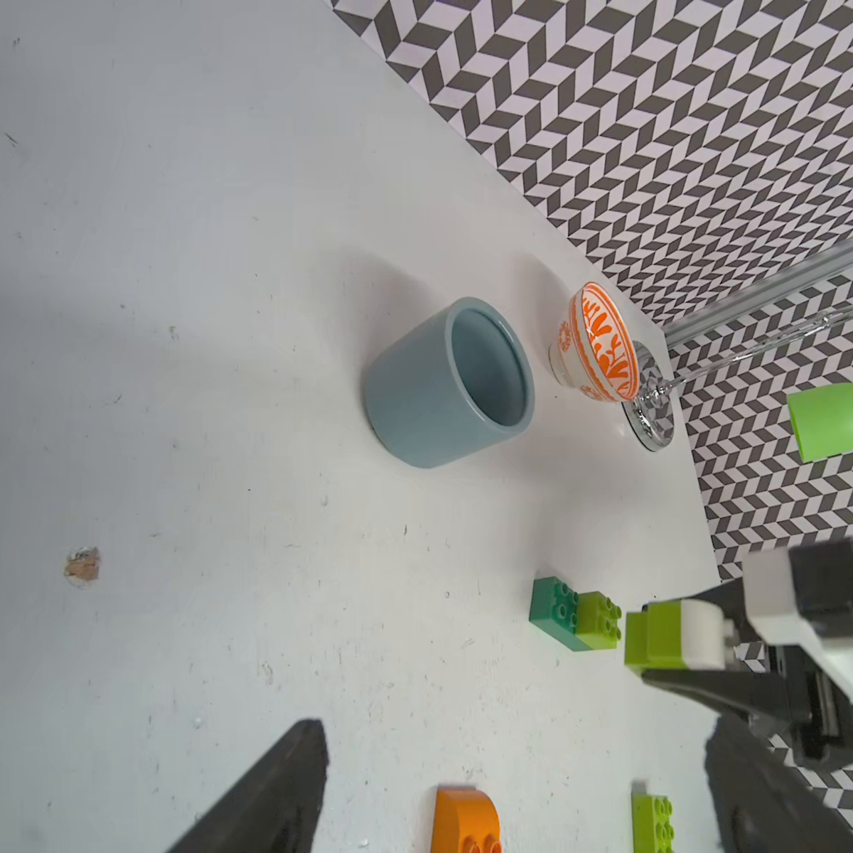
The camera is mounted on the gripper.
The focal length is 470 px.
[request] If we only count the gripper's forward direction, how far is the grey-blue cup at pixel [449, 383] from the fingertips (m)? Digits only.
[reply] 0.17
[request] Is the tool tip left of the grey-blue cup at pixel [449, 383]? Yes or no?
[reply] No.
